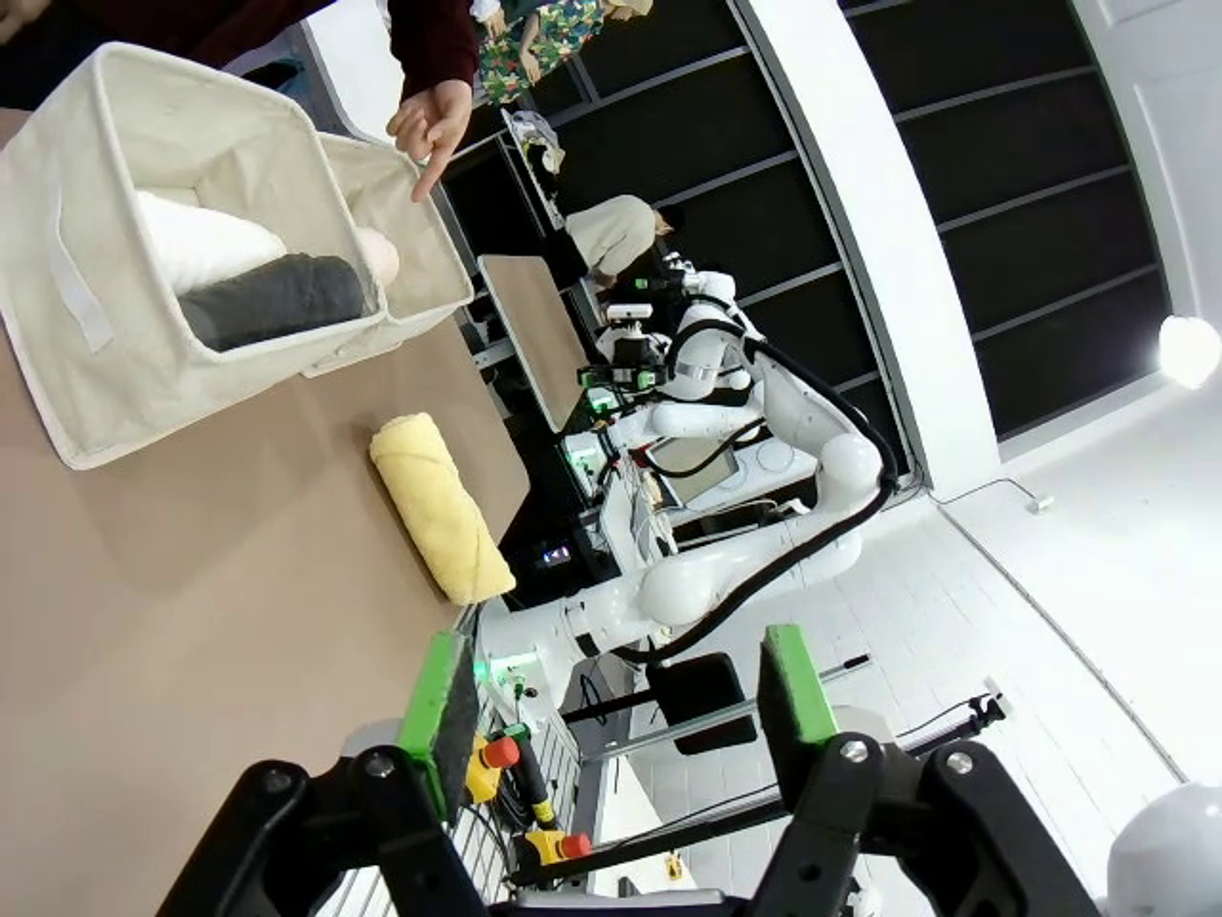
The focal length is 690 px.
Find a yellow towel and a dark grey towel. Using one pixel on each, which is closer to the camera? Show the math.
Yellow towel: pixel (409, 453), depth ≈ 69.4 cm
Dark grey towel: pixel (294, 295), depth ≈ 46.2 cm
Comparison: 46.2 < 69.4
Closer: dark grey towel
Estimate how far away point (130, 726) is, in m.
0.31
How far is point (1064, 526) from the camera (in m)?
3.42
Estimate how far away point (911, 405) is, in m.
4.16
